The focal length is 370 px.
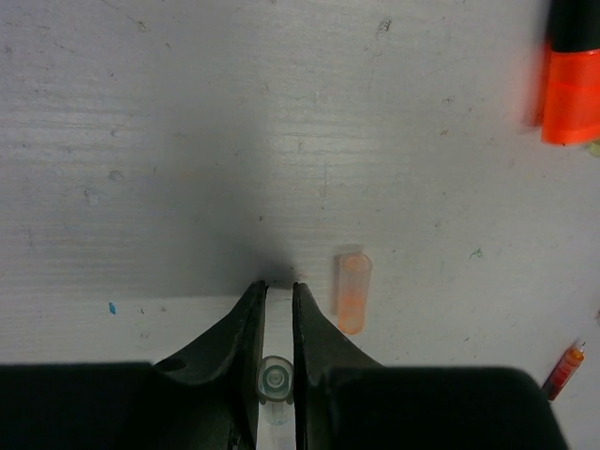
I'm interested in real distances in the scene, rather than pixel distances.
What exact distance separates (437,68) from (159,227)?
104mm

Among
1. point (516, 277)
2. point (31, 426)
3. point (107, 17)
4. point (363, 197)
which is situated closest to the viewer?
point (31, 426)

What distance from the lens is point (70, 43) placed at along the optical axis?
8.9 cm

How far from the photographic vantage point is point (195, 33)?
0.094 m

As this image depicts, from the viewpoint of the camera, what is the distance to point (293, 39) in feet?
0.328

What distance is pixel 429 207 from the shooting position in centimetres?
14.7

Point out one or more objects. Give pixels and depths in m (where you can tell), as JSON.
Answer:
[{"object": "small clear cap", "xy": [274, 381]}, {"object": "orange highlighter", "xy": [571, 94], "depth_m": 0.117}, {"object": "orange cap", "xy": [353, 293], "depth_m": 0.155}]

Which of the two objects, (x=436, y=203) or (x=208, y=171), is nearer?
(x=208, y=171)

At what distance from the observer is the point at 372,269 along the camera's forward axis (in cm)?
16.0

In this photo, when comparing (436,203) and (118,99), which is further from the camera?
(436,203)

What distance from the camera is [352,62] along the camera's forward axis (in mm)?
107

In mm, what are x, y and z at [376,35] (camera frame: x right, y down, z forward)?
(20, -56, 105)

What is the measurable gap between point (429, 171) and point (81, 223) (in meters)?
0.122

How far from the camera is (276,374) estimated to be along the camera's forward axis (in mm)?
108

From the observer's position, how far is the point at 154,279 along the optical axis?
0.443ft

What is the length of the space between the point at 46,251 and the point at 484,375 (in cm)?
13.2

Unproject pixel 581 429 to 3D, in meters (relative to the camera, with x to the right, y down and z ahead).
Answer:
(0.278, 0.203, 0.365)

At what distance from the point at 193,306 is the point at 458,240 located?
0.385 ft
